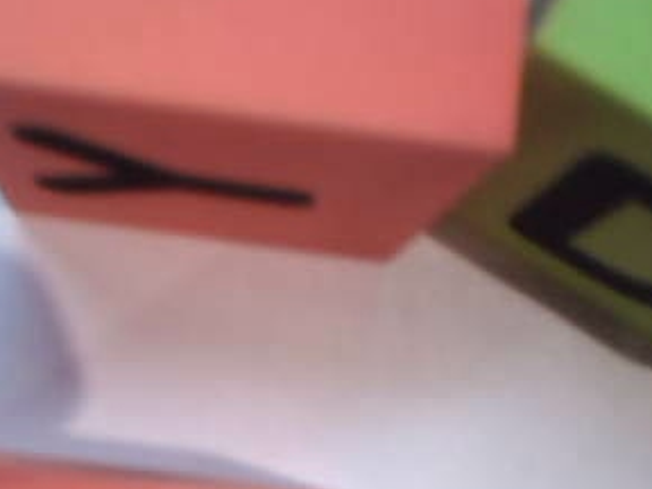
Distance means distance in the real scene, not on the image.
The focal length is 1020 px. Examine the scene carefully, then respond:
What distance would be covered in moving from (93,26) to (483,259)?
7.0cm

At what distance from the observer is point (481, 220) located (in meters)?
0.133

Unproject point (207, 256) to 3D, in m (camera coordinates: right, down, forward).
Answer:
(-0.016, 0.002, 0.135)

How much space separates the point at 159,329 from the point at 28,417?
21mm

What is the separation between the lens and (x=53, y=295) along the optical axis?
131 mm

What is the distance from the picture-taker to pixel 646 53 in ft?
0.300

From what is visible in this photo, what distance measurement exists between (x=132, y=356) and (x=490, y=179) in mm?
50

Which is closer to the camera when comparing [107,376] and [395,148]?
[395,148]

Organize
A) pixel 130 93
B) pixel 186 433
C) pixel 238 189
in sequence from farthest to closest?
1. pixel 186 433
2. pixel 238 189
3. pixel 130 93

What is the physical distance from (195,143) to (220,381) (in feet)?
0.152

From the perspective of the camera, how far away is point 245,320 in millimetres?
134

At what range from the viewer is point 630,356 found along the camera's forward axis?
140 millimetres

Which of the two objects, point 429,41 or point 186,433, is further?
point 186,433

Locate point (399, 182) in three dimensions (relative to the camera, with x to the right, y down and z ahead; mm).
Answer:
(7, -6, 100)

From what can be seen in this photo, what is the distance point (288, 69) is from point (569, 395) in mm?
70

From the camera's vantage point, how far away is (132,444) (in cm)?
12.9

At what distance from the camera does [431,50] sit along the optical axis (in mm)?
89

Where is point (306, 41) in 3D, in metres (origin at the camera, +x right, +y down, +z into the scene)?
(-0.002, -0.017, 0.088)

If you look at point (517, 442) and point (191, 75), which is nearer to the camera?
point (191, 75)

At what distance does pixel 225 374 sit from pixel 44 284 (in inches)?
1.05

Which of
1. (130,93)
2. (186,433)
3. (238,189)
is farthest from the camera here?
(186,433)

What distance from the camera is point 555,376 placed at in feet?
0.453

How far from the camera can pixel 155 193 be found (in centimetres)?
11.4
